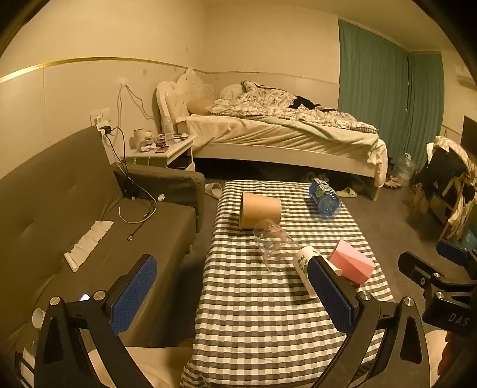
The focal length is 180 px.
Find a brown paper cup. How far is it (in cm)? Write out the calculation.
Location: (255, 208)
Edge pixels: (240, 210), (280, 214)
Span in pixels = √((280 − 240)² + (214 − 210)²) = 40 px
True span ≈ 9.1 cm
Distance from the camera = focal length × true span ÷ span in pixels = 180 × 9.1 ÷ 40 = 41.0 cm
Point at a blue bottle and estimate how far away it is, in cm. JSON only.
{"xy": [325, 197], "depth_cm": 45.3}
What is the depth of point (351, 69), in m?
1.871
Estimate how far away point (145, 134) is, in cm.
116.6
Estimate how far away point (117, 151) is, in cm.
103.1
